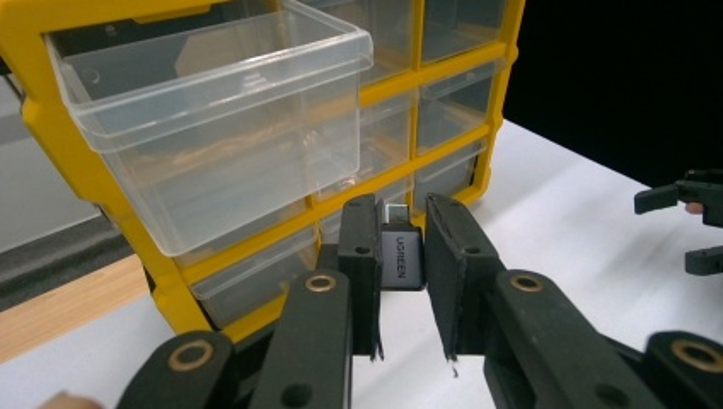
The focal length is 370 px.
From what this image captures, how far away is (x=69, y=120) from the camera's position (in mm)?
182

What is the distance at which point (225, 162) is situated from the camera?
163 millimetres

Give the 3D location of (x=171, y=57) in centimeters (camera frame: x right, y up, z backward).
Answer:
(-9.7, 7.5, -18.6)

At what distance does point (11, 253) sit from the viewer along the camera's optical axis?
1219mm

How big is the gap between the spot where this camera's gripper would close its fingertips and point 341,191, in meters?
0.236

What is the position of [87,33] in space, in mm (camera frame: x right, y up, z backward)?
(-132, 83, -176)

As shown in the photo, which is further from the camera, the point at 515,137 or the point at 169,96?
the point at 515,137

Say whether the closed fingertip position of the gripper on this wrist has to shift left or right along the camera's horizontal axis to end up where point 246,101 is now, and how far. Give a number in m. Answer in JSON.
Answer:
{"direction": "left", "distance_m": 0.054}

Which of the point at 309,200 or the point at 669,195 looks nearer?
the point at 309,200

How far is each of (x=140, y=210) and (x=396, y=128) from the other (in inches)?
9.56

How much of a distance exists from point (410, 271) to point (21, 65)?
0.633 ft

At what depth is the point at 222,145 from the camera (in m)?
0.158

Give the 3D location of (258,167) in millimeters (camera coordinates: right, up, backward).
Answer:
(-49, 17, -175)

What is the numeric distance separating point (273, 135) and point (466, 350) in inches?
4.98

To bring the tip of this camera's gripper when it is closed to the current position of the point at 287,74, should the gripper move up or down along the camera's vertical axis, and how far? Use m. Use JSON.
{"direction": "up", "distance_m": 0.059}

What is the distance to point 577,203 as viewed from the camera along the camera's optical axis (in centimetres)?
50.5

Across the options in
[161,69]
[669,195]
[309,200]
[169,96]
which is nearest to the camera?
[169,96]

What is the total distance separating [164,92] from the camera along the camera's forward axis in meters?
0.124

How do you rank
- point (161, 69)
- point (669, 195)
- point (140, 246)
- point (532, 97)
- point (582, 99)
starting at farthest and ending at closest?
point (532, 97) > point (582, 99) > point (669, 195) > point (140, 246) > point (161, 69)

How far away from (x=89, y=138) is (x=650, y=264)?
0.530 m

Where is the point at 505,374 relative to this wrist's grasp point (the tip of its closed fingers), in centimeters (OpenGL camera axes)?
(1.7, -2.4, 4.4)

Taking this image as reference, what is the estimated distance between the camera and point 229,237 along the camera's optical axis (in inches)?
11.66

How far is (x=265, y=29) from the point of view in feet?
0.683

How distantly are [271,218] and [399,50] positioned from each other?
0.578ft

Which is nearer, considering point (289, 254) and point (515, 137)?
point (289, 254)

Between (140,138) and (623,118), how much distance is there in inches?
47.85

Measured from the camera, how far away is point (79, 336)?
376 mm
